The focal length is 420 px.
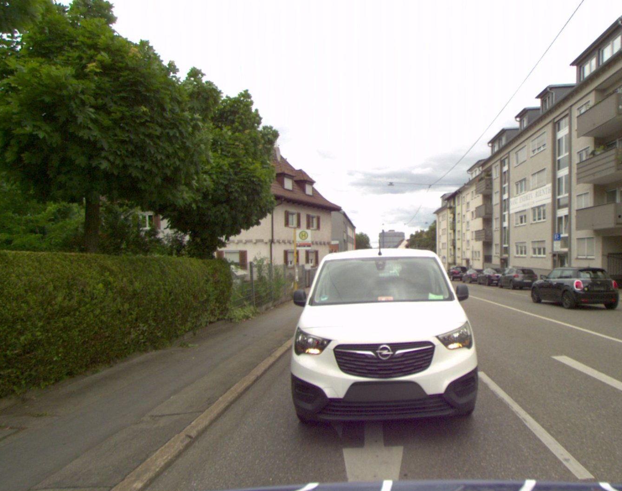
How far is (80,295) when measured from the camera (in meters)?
5.82

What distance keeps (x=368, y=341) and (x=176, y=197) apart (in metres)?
4.56

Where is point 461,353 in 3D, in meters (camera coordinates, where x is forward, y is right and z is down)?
(3.64, 1.41, 0.99)

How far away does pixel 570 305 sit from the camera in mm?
12424

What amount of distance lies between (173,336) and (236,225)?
3.15m

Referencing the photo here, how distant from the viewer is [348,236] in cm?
6314

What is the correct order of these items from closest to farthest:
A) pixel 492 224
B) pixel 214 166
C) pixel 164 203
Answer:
pixel 164 203 < pixel 214 166 < pixel 492 224

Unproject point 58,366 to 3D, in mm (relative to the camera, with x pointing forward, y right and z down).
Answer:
(5480, -2836, 1434)

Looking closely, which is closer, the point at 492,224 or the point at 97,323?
the point at 97,323

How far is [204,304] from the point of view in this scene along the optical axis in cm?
962

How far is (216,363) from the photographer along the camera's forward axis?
24.2 ft

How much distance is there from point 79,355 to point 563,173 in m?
30.1

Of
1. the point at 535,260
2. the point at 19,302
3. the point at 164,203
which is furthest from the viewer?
the point at 535,260

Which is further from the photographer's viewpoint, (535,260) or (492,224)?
(492,224)

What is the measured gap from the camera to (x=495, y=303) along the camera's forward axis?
1574cm

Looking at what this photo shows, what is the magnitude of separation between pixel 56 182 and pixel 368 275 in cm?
402

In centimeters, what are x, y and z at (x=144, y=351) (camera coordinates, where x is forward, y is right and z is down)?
(747, -260, 176)

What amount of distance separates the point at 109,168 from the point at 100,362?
2.59m

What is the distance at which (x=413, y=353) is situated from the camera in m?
3.39

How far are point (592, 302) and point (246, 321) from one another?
33.8 ft

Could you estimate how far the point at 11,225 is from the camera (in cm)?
1013

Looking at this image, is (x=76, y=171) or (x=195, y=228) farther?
(x=195, y=228)

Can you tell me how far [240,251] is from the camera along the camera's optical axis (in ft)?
102
